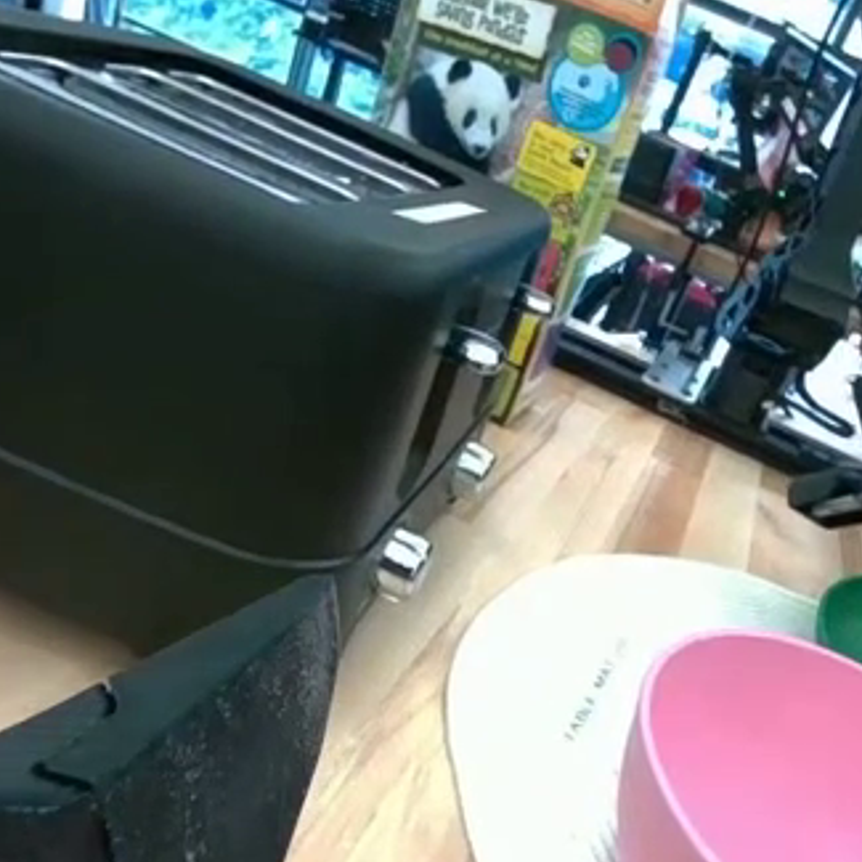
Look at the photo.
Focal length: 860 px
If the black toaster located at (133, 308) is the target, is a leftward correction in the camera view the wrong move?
No
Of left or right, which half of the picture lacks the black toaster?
Right
